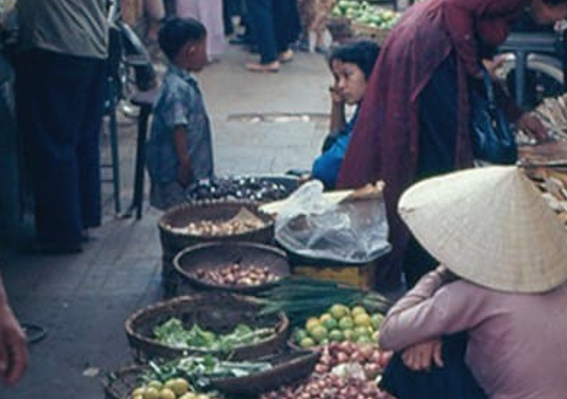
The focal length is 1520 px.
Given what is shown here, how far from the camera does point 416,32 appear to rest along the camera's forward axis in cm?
649

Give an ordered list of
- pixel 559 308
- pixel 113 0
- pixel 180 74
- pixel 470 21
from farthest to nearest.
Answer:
1. pixel 113 0
2. pixel 180 74
3. pixel 470 21
4. pixel 559 308

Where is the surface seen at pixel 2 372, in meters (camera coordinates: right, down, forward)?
(-0.69, 0.42, 3.72)

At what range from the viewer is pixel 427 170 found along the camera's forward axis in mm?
6673

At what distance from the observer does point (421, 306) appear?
15.9ft

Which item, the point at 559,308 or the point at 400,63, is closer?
the point at 559,308

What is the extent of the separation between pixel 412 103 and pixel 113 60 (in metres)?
3.31

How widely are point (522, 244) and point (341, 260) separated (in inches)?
89.6

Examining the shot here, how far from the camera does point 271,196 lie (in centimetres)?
807

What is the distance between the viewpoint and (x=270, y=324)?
21.6ft

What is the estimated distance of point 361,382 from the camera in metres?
5.70

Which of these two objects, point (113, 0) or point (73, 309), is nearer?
point (73, 309)

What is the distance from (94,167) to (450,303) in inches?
166

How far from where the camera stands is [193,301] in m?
6.62

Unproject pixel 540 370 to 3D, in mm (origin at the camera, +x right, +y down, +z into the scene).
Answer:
(815, 543, 4807)

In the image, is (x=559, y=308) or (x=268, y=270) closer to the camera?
(x=559, y=308)

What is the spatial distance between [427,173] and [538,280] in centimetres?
191

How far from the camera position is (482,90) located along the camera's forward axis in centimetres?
664

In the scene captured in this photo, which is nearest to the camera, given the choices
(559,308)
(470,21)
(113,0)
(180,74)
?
(559,308)

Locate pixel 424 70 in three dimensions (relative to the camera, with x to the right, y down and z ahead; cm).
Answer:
(60, -55, 648)

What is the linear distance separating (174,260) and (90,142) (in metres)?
1.60

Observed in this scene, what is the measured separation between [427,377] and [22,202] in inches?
179

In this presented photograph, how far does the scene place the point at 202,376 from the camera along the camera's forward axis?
5.66 m
